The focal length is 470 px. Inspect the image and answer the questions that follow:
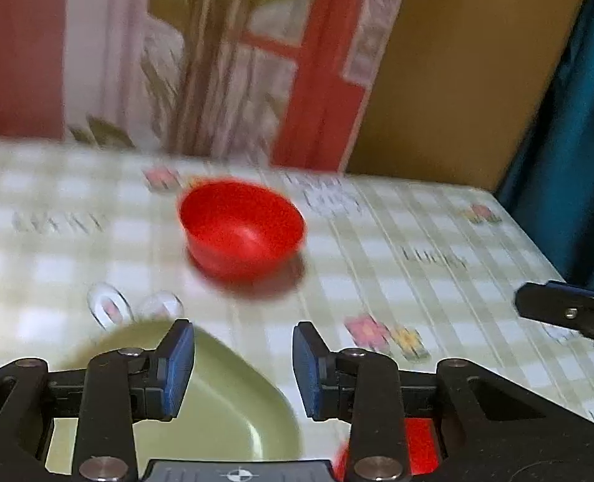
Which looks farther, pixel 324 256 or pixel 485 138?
pixel 485 138

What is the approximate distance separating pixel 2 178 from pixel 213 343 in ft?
1.042

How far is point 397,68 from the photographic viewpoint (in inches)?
23.50

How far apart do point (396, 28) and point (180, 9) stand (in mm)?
278

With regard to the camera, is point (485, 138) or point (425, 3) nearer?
point (425, 3)

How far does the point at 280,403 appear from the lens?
28.5cm

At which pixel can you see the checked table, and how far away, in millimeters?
[12, 249], 360 millimeters

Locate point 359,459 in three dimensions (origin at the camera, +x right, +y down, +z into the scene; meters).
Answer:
(0.010, 0.033, 0.064)

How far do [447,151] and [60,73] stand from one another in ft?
1.871

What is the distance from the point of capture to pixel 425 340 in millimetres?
432

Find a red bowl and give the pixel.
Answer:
(242, 229)

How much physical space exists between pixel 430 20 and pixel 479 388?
0.587 m

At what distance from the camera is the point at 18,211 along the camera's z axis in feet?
1.298

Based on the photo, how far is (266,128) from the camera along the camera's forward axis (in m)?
0.605

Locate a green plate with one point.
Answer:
(223, 398)

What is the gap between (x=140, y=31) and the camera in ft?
1.551

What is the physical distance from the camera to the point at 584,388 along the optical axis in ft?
1.434

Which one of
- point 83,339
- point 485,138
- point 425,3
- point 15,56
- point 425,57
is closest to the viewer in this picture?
point 83,339

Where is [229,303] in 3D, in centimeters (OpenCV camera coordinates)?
(-5.7, 5.4, 39.8)

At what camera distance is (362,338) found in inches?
16.21
